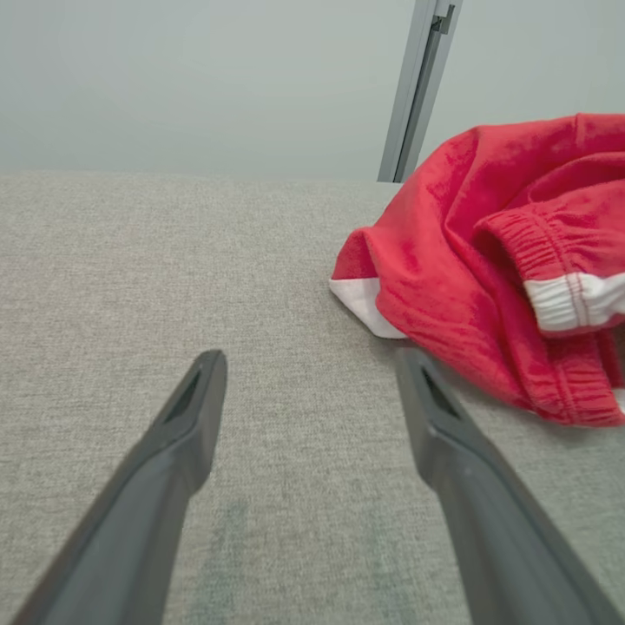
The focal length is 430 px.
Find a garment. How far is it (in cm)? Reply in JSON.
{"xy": [574, 226], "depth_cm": 16.8}
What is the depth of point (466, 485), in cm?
6.9
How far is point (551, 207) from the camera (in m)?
0.177
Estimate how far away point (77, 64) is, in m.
0.526
